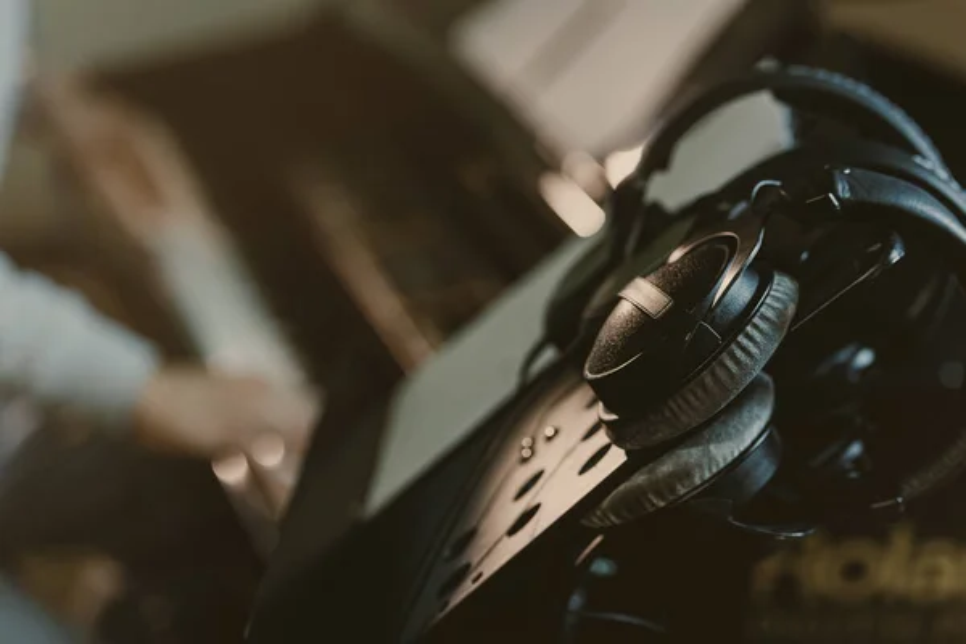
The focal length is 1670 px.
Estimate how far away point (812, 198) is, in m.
0.702
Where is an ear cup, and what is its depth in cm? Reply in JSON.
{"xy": [715, 374], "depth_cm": 68.2}
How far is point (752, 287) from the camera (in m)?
0.690
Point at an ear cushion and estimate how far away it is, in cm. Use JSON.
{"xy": [691, 459], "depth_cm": 70.7}
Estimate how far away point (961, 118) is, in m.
1.026
